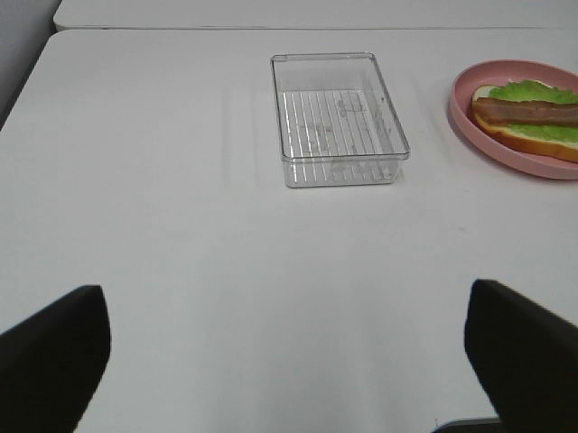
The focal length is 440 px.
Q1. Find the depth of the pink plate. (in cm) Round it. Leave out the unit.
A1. 60

